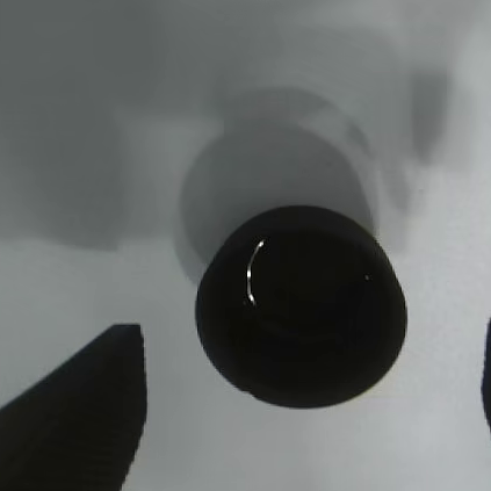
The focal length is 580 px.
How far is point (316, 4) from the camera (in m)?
0.149
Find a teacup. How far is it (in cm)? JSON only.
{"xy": [301, 302], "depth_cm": 17.4}
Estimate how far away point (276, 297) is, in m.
0.173
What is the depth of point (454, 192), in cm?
16.3
